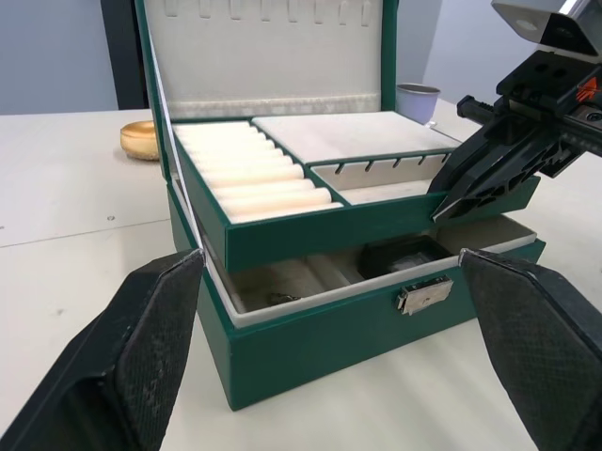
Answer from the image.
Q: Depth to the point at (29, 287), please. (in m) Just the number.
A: 0.260
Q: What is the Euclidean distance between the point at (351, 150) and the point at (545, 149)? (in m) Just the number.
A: 0.113
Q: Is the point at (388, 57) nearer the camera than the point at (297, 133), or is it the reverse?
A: point at (297, 133)
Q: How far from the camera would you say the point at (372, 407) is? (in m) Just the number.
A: 0.201
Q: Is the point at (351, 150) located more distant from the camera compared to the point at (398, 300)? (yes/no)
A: Yes.
